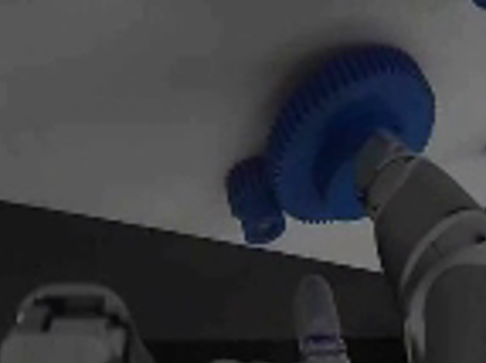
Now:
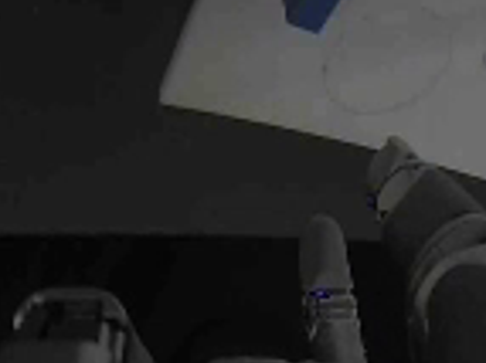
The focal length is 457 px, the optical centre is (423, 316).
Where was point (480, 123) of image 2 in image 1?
[125, 120]
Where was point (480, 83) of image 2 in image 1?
[60, 8]
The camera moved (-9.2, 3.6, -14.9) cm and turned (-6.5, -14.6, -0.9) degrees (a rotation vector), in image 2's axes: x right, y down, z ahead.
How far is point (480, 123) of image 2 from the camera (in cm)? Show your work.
Match in image 1: (125, 120)
Lens distortion: too large to triangulate
Depth ≈ 27.4 cm
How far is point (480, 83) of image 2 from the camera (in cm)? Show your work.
Match in image 1: (60, 8)
Lens distortion: too large to triangulate
Depth ≈ 23.5 cm
